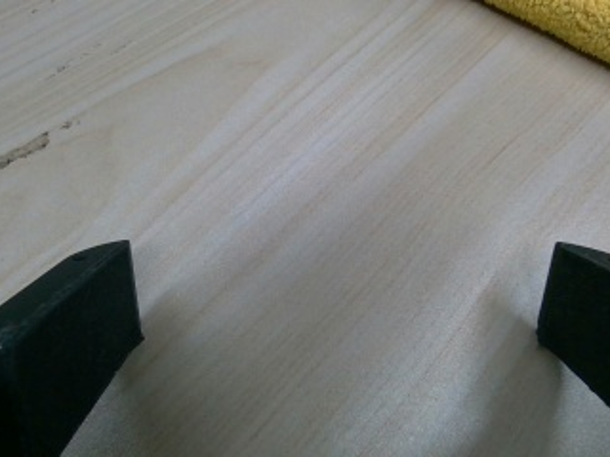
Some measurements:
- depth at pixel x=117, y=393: 9.1 centimetres
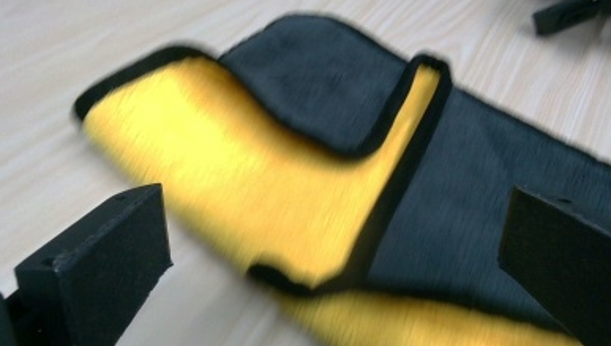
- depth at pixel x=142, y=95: 17.5 centimetres
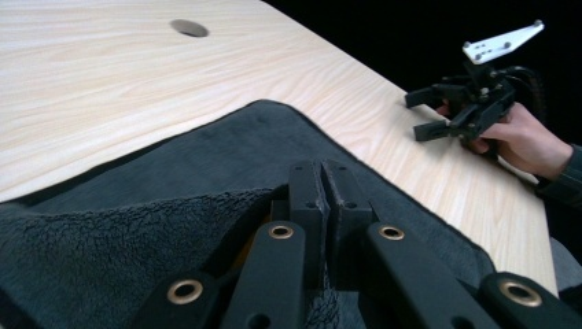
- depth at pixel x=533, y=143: 38.4 centimetres
